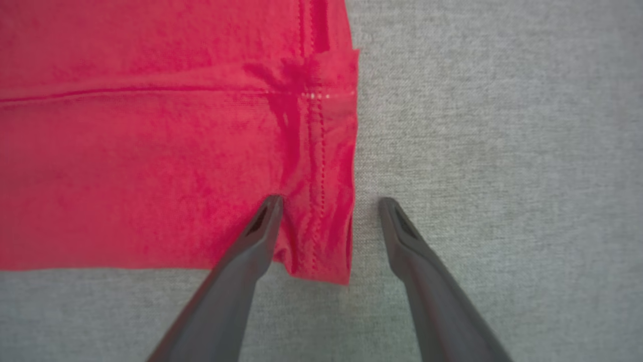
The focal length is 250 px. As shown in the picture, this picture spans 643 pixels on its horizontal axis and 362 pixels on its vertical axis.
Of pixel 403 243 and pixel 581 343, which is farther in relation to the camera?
pixel 581 343

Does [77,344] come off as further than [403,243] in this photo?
Yes

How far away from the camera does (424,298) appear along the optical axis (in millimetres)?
66

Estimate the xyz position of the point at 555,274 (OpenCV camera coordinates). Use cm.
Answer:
(10.0, 4.1, 10.1)

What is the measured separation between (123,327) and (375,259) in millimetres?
109

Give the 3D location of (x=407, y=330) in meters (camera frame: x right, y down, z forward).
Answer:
(0.036, 0.063, 0.102)

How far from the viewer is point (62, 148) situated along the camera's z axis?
0.301 ft

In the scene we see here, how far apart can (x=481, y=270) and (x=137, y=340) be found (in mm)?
147

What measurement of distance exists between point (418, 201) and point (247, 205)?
6.8 centimetres

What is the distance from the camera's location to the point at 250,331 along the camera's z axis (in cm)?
10.0

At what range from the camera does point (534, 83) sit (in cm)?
9.7

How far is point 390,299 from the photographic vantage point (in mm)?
100

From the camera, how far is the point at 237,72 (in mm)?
92

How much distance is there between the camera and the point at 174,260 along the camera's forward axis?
0.097 m

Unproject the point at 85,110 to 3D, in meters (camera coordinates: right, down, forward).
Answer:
(-0.091, -0.027, 0.091)

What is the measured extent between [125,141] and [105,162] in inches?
0.47

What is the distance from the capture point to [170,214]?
3.76 inches

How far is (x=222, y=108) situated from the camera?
0.093 metres

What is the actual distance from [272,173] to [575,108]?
5.07 inches

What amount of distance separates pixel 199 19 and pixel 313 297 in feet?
0.386
